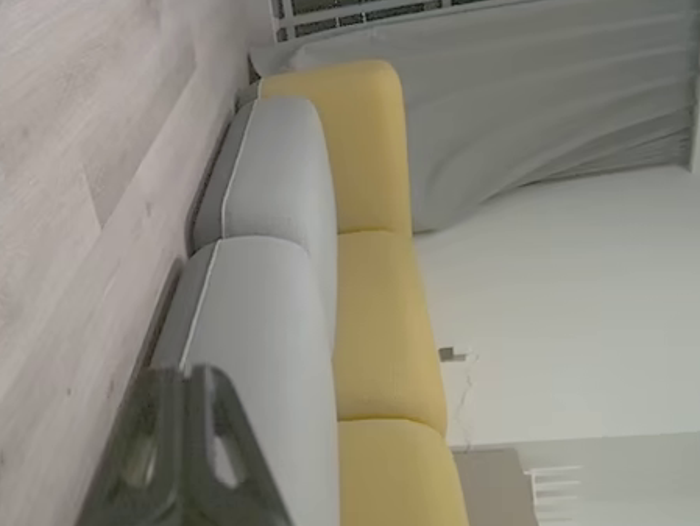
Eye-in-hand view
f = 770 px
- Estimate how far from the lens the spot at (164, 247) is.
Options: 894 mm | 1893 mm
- 1893 mm
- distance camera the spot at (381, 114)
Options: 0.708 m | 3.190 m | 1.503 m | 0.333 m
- 3.190 m
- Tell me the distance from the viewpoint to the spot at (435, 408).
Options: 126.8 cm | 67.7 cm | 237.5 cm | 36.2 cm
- 237.5 cm
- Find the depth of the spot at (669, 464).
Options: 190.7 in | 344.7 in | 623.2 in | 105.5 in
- 105.5 in
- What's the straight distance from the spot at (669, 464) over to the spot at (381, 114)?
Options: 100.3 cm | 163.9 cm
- 163.9 cm
